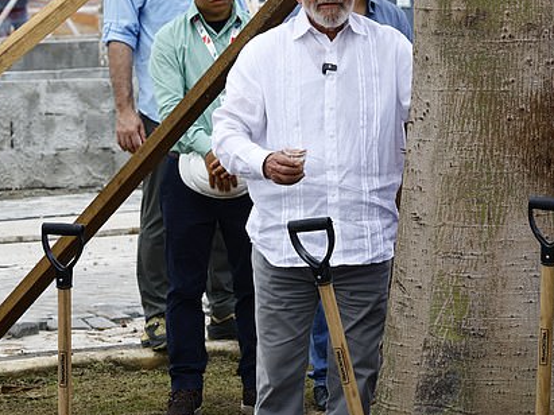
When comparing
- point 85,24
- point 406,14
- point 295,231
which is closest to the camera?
point 295,231

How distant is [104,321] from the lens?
533 inches

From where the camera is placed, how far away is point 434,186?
751cm

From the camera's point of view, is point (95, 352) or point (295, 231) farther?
point (95, 352)

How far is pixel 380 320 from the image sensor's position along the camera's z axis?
8.26 meters

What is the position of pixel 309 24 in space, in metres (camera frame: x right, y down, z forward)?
(0.11, -0.61, 8.09)

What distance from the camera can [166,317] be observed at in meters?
10.6

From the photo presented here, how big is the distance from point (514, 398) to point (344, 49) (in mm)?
1378

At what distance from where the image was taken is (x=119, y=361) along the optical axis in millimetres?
11790

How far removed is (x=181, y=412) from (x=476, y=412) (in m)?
2.89

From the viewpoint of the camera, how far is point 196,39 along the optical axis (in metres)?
10.5

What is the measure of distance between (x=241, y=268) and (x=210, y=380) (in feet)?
3.16

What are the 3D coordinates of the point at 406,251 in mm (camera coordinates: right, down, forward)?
(407, 138, 7681)

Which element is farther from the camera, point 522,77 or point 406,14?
point 406,14

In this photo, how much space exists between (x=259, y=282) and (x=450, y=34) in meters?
1.29

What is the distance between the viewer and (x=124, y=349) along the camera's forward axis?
1211cm

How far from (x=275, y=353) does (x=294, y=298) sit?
20cm

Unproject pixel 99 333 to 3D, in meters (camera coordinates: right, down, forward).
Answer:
(-0.95, 0.67, 13.07)

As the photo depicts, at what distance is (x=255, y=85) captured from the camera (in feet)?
26.6

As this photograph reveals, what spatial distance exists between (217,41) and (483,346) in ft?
11.4

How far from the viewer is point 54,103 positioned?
21980mm

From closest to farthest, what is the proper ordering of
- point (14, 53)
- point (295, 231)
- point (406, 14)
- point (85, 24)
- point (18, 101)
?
point (295, 231) → point (14, 53) → point (406, 14) → point (18, 101) → point (85, 24)

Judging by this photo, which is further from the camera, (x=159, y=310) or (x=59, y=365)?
(x=159, y=310)
